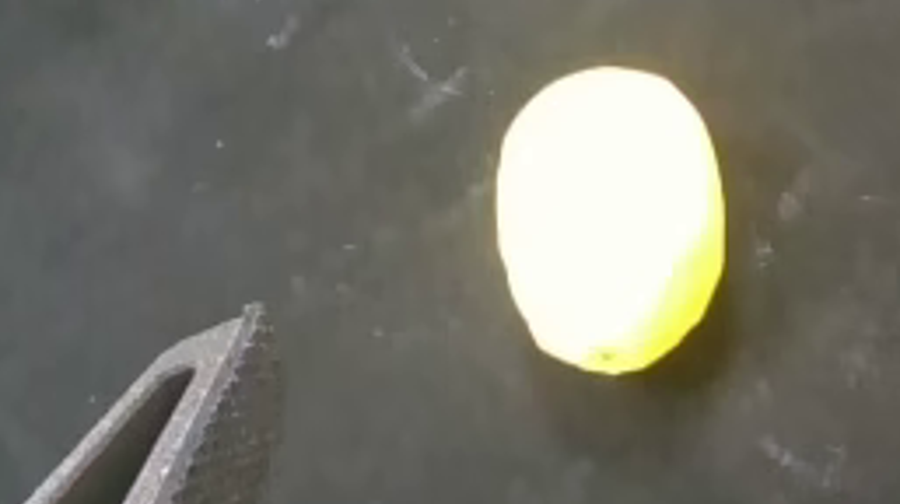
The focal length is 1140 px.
Q1. From this photo, how wide is the lemon near <611, 215>?
[A] 0.061 meters [B] 0.163 meters [C] 0.268 meters [D] 0.099 meters
A1. [A]

Q2. Please tell me the depth of the lemon near <611, 215> as seen from the camera.
[A] 0.148 meters [B] 0.290 meters [C] 0.565 meters
A2. [B]

